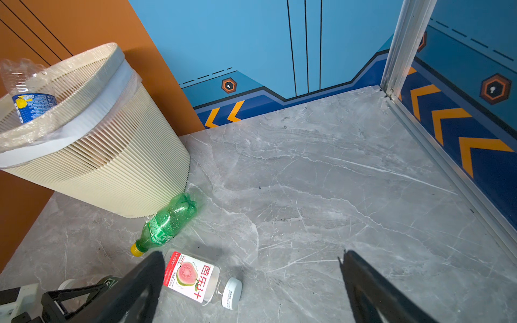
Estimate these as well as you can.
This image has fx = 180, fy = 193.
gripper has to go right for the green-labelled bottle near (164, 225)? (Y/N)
N
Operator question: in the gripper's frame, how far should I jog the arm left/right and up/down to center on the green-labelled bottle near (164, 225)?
Move the gripper 7.1 inches to the left and 8.1 inches down.
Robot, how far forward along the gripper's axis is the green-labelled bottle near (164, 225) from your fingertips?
I'd say 8.6 inches.
